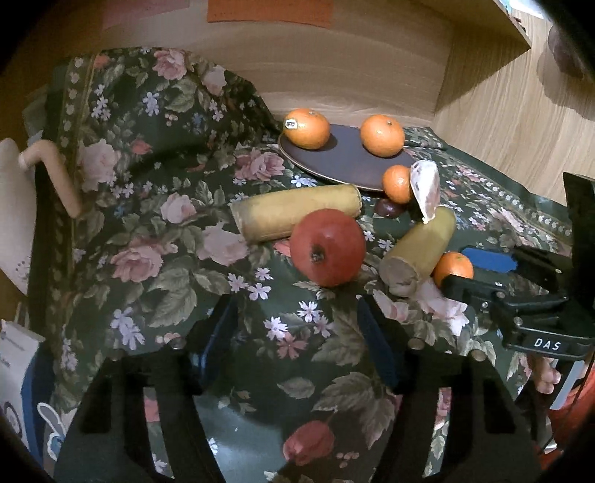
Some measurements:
One statement says the pink pomelo segment is right of the image centre; another says it is left. Which should be rejected, the second or the first?
Answer: The second.
For someone looking through this camera's viewfinder, is the small dark fruit at pixel <389, 207> on their right or left?
Answer: Right.
Relative to the pink pomelo segment, is the camera's pointing error a leftward one?
Answer: Yes.
If an ultrasonic sensor beside the lens pinged both, which echo would return last: the small dark fruit at pixel <389, 207> or the red tomato at pixel <327, 246>?
Answer: The small dark fruit.
